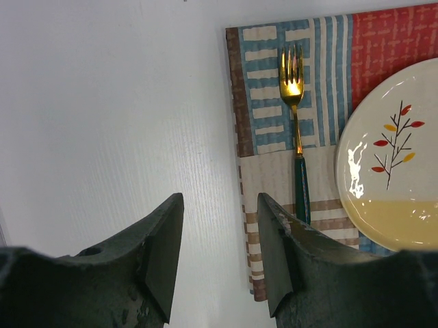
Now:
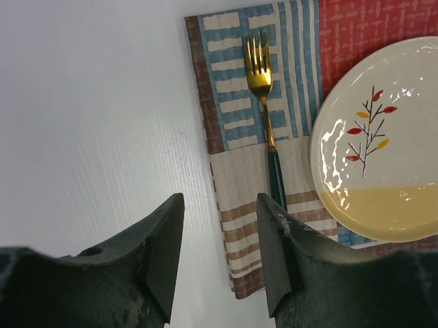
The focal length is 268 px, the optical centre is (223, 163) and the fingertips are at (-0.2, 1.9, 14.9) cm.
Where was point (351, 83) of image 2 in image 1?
[381, 96]
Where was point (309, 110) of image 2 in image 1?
[337, 120]
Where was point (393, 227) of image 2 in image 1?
[414, 240]
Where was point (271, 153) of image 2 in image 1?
[298, 160]
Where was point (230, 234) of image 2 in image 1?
[253, 236]
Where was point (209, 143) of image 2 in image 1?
[239, 146]
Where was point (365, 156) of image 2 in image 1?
[391, 168]
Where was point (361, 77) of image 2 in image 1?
[391, 91]
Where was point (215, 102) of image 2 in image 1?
[249, 108]
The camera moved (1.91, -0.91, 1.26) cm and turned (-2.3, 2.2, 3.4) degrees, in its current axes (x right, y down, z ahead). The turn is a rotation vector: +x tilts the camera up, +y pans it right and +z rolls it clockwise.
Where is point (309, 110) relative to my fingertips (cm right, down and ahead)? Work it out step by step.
Match in image 1: (337, 120)
Lens distortion: small
With the camera's turn undone = (337, 120) rotated by (2.3, -2.2, -3.4) degrees = (323, 103)
Disparity in x = 323 − 309 = 14 px
Pixels from centre = 323 − 223 = 100 px
Depth = (focal length × move right − pixels from centre × move ahead) / disparity = (268 × 1.91 − 100 × 1.26) / 14 = (511.88 − 126) / 14 = 385.88 / 14 = 27.6 cm
Right of the camera = (x − centre x) × depth / focal length = (309 − 223) × 27.6 / 268 = 8.9 cm
Down from the camera = (y − centre y) × depth / focal length = (110 − 163) × 27.6 / 268 = -5.5 cm
From the fingertips = (right, down, depth) − fingertips = (8.9, -5.5, 27.6) − (-0.2, 1.9, 14.9) = (9.1, -7.4, 12.7) cm
Would closing now pinch that exact spot? no
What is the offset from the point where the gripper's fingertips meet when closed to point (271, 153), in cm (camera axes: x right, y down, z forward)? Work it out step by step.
Match in image 1: (298, 160)
Lens distortion: small
With the camera's turn undone = (298, 160) rotated by (2.3, -2.2, -3.4) degrees = (287, 145)
Disparity in x = 287 − 271 = 16 px
Pixels from centre = 287 − 223 = 64 px
Depth = (focal length × move right − pixels from centre × move ahead) / disparity = (268 × 1.91 − 64 × 1.26) / 16 = (511.88 − 80.64) / 16 = 431.24 / 16 = 27.0 cm
Right of the camera = (x − centre x) × depth / focal length = (271 − 223) × 27.0 / 268 = 4.8 cm
Down from the camera = (y − centre y) × depth / focal length = (153 − 163) × 27.0 / 268 = -1.0 cm
From the fingertips = (right, down, depth) − fingertips = (4.8, -1.0, 27.0) − (-0.2, 1.9, 14.9) = (5.0, -2.9, 12.1) cm
Would closing now pinch that exact spot? no
